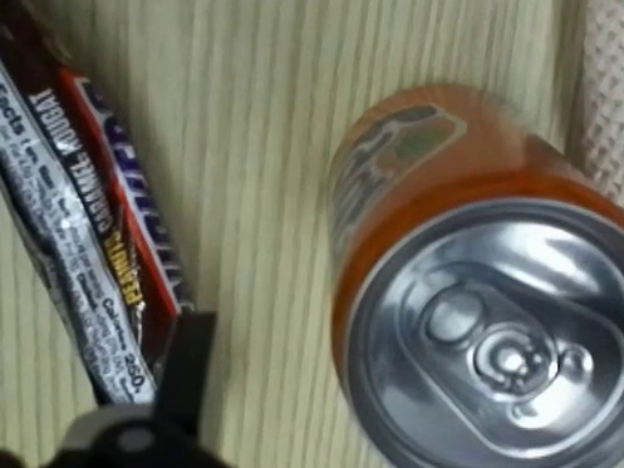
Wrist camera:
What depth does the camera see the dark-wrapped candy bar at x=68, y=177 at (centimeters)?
22.1
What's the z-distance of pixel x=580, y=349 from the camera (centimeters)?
14.7
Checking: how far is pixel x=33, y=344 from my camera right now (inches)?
10.2
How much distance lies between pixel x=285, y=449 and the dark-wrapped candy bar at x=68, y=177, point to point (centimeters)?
10.5
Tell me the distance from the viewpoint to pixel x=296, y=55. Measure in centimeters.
23.4
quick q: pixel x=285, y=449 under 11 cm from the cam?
No.
